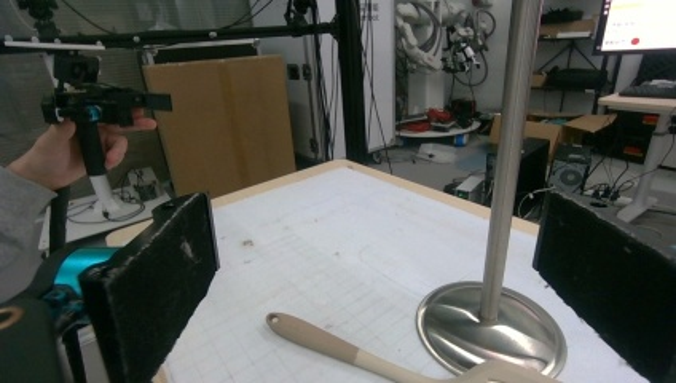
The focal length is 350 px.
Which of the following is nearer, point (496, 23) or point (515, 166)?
point (515, 166)

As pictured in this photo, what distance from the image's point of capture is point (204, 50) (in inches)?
82.79

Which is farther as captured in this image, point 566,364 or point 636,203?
point 636,203

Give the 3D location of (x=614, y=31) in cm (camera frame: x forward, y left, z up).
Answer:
(146.5, -117.7, 68.0)

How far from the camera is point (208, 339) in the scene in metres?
0.391

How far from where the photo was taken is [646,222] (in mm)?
1660

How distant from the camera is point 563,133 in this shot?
7.544 ft

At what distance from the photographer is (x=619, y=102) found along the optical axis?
4.353 ft

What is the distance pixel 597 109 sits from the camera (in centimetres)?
266.9

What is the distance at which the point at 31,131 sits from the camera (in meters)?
2.120

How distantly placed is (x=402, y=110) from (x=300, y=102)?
120.1cm

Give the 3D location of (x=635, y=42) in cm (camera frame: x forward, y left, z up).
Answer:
(145.3, -125.4, 62.6)

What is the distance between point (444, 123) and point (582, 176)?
1.532 meters

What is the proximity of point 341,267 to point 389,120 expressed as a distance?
2.492 metres

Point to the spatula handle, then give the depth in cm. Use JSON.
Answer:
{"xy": [335, 343], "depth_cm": 35.7}

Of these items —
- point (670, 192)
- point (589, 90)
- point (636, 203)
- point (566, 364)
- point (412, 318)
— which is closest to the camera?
point (566, 364)

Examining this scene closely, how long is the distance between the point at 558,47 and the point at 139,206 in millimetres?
3480

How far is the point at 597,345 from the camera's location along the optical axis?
34.2 cm
